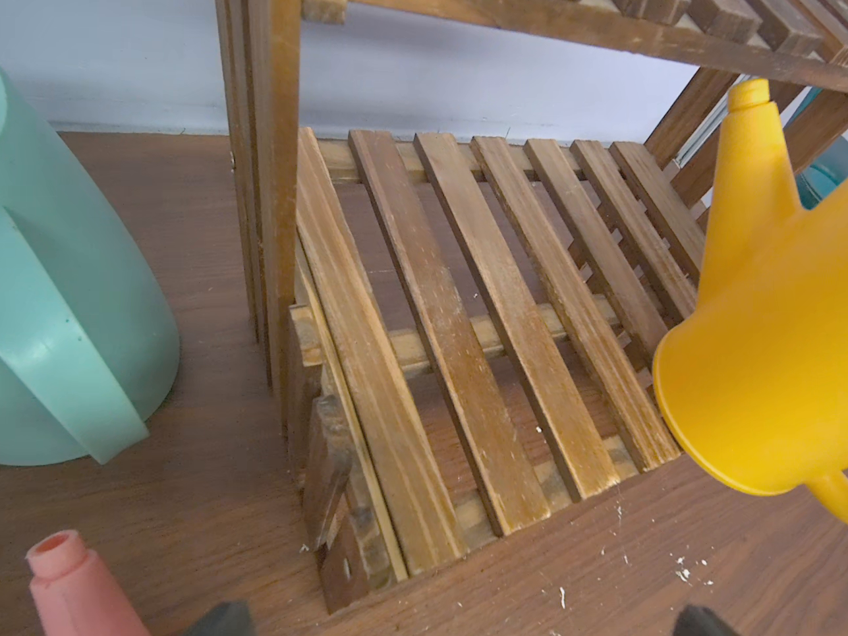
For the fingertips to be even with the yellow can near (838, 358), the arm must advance 7.7 centimeters.
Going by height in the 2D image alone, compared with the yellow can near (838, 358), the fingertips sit lower.
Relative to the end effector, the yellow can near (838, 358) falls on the right.
